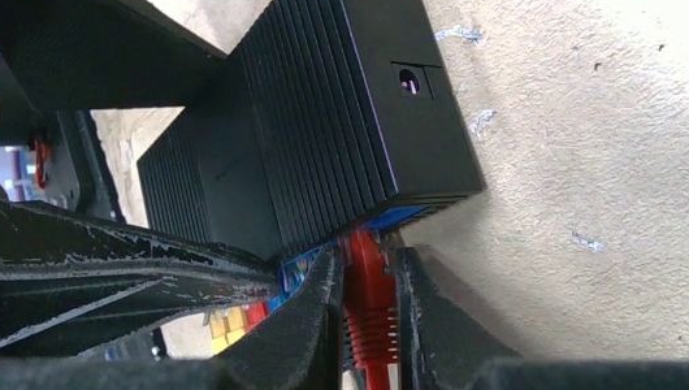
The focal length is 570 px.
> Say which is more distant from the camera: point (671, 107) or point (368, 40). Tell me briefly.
Of point (671, 107) and point (368, 40), the one with the larger depth is point (368, 40).
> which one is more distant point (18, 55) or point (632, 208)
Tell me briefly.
For point (18, 55) versus point (632, 208), the deeper object is point (18, 55).
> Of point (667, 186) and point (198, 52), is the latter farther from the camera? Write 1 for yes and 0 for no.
1
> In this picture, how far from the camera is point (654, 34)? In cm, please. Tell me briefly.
Measured from the camera, point (654, 34) is 10.3 cm away.
